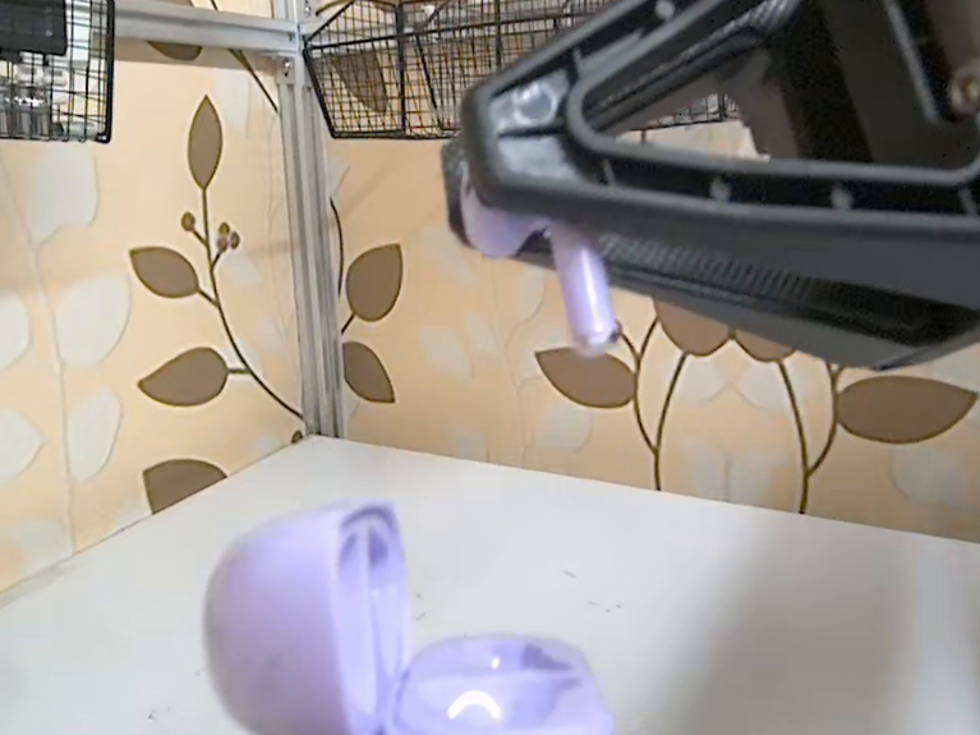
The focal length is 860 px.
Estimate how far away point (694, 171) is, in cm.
11.1
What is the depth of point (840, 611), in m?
0.58
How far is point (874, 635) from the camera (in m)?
0.55
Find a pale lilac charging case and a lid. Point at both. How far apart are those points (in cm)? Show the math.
Pale lilac charging case: at (491, 725), depth: about 6.9 cm
Lid: at (312, 586), depth: about 8.2 cm
Offset in the image plane: about 1.9 cm
Depth offset = 8.2 - 6.9 = 1.3 cm
Total distance = sqrt(offset in the image plane^2 + depth offset^2) = sqrt(1.9^2 + 1.3^2) = 2.3 cm
